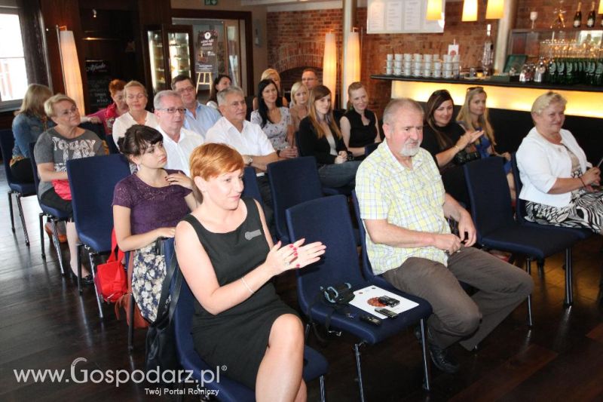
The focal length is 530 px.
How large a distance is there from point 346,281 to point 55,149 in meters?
2.62

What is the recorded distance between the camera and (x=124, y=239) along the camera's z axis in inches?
108

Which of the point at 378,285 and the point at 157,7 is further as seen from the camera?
the point at 157,7

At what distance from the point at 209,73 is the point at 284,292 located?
8.24 meters

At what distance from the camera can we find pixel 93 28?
383 inches

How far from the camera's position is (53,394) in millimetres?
2656

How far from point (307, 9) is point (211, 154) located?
9.12 metres

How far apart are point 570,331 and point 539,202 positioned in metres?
0.91

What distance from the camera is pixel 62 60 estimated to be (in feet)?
27.1

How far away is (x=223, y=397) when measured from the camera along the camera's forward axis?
1943 millimetres

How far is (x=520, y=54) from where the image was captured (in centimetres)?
723

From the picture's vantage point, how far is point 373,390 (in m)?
2.69

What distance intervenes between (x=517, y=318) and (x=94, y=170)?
2996 millimetres

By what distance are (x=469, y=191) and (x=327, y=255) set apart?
3.95ft

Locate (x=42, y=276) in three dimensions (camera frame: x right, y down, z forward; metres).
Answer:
(-2.02, 0.59, 4.10)

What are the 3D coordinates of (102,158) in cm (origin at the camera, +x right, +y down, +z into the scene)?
(-139, -30, 367)

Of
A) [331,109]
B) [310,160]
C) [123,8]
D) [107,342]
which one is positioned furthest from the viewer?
[123,8]

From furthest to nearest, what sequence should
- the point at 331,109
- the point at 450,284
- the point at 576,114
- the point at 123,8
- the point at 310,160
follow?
the point at 123,8 → the point at 576,114 → the point at 331,109 → the point at 310,160 → the point at 450,284

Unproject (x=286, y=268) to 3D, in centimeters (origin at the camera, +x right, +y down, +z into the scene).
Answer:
(-5, 24, 190)

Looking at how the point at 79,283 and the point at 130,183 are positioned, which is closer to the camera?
the point at 130,183

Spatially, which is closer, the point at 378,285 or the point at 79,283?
the point at 378,285

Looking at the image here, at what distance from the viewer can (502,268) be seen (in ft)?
9.33

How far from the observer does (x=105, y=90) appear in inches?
390
